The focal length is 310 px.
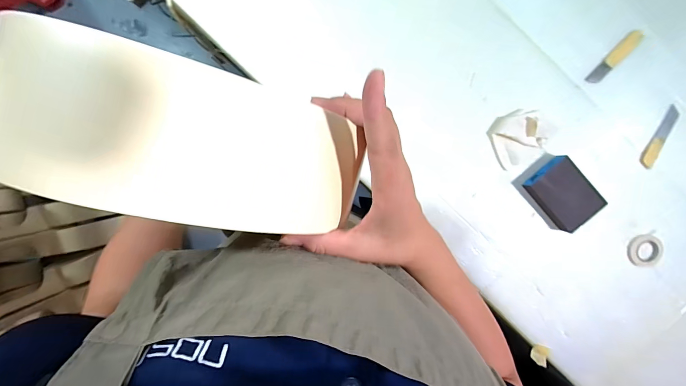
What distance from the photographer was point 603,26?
0.47m

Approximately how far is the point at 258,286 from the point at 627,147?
59.3 centimetres

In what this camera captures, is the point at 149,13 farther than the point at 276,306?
Yes

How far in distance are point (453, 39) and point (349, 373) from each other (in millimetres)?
481

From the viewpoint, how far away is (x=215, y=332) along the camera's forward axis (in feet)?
0.50

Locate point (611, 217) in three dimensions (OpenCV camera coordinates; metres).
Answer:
(0.404, 0.037, 0.472)

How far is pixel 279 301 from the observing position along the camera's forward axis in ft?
0.56

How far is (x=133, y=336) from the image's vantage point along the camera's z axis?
0.15 metres

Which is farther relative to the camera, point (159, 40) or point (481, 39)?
point (159, 40)

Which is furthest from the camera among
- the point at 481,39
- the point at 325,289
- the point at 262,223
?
the point at 481,39

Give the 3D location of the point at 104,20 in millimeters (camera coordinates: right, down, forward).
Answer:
(-876, -633, 1152)

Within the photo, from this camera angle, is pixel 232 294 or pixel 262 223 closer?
pixel 232 294

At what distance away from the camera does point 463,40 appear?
1.540 ft

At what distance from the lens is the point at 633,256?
478mm

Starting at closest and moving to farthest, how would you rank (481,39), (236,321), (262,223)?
(236,321) < (262,223) < (481,39)

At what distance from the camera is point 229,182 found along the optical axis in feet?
0.65

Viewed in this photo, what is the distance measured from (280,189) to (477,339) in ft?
0.73

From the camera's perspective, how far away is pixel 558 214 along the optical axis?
45.7 centimetres

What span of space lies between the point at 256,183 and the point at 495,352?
27.2cm

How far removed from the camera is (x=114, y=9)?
1136mm

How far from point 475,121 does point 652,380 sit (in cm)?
52.3

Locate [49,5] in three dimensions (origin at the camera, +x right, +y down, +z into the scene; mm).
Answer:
(-1022, -653, 1091)

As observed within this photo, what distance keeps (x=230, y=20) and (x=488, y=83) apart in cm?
40.6
